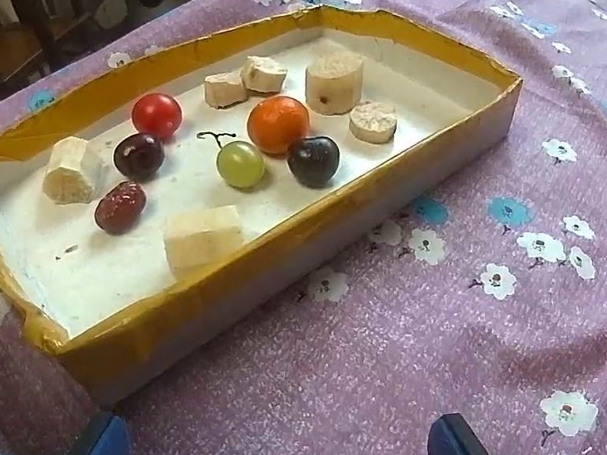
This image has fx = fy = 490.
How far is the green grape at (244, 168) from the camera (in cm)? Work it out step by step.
Physical size ≈ 2.8 cm
Opposite edges: (222, 146), (259, 183)
Size in pixels = √((259 − 222)² + (183 − 146)²) = 52 px
Depth = focal length × physical size / size in pixels = 490 × 2.8 / 52 = 26.4 cm
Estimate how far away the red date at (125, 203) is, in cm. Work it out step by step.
Physical size ≈ 3.0 cm
Opposite edges: (101, 228), (141, 188)
Size in pixels = √((141 − 101)² + (228 − 188)²) = 57 px
Depth = focal length × physical size / size in pixels = 490 × 3.0 / 57 = 25.8 cm
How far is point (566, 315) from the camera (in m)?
0.197
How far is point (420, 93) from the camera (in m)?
0.309
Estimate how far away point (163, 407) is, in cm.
19.0
